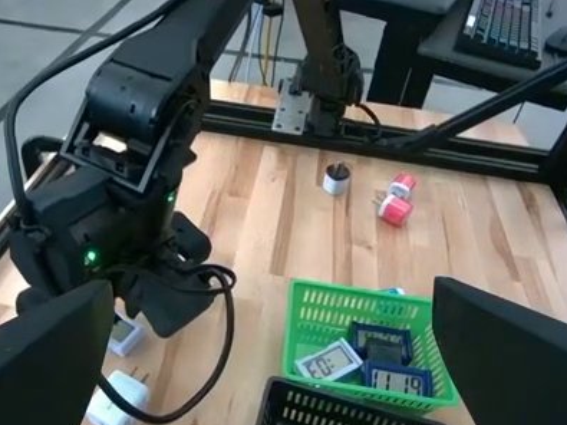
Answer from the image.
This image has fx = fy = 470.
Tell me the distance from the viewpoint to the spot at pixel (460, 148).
The depth is 78.0 centimetres.
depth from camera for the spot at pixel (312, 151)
Around 75.6 centimetres.
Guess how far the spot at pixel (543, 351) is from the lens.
7.8 centimetres or so.
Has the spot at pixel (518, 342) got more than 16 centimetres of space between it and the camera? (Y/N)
N
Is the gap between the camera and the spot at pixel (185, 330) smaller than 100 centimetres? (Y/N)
Y
